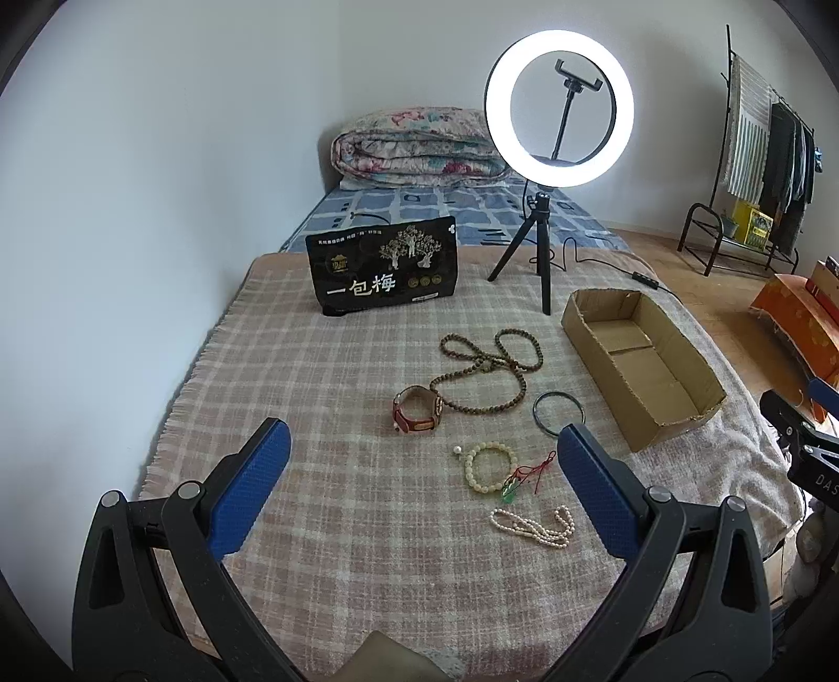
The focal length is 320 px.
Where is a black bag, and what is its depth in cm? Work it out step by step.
Pixel: (383, 272)
Opposite edges: (312, 277), (456, 253)
Apparent size = √((456 − 312)² + (277 − 253)²) = 146 px
Physical size ≈ 23.7 cm
Distance = focal length × physical size ÷ apparent size = 320 × 23.7 ÷ 146 = 51.9 cm
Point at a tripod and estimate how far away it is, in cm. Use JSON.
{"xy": [542, 210], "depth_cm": 48.3}
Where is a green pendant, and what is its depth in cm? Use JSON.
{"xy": [519, 479], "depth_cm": 30.5}
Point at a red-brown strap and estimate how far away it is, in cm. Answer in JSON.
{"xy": [417, 409], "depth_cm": 38.4}
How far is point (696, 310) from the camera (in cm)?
110.6
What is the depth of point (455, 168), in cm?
116.7
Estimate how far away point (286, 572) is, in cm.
22.6
